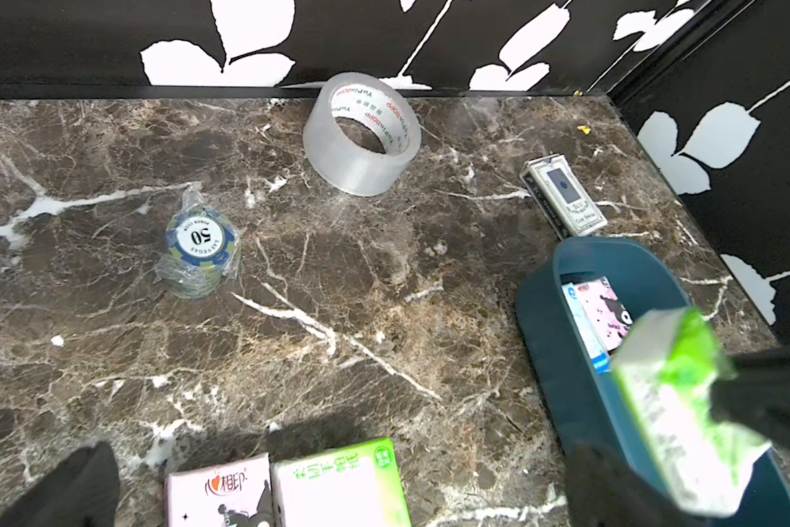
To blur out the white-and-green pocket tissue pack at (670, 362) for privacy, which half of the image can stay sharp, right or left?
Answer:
left
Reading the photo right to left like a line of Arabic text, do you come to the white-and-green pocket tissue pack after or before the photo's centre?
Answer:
before
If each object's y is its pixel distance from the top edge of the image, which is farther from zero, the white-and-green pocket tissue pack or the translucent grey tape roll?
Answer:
the white-and-green pocket tissue pack
